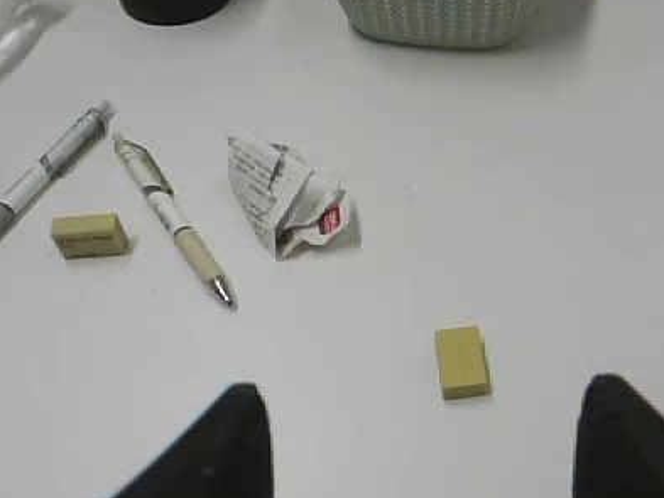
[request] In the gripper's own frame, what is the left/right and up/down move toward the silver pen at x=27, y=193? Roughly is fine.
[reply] 21 centimeters to the left; 8 centimeters down
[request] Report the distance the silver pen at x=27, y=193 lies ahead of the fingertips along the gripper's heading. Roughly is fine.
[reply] ~34 centimeters
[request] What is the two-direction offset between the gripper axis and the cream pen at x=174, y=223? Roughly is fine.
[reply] 13 centimeters to the left; 9 centimeters down
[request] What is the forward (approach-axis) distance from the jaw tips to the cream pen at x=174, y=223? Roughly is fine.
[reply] ~31 centimeters
